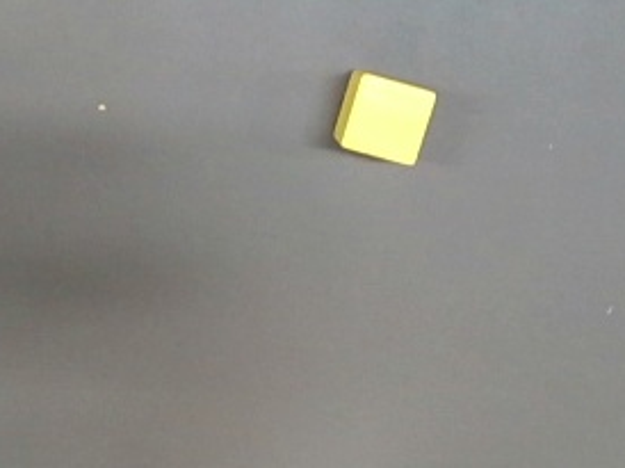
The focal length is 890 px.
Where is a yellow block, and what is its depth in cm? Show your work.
Pixel: (386, 113)
Endpoints: (344, 107), (425, 130)
Size in pixels = √((425 - 344)² + (130 - 107)²) = 84 px
True size ≈ 5.4 cm
Distance = focal length × true size / size in pixels = 890 × 5.4 / 84 = 57.2 cm
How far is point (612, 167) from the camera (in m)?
0.613
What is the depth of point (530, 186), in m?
0.618
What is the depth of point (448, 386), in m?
0.650
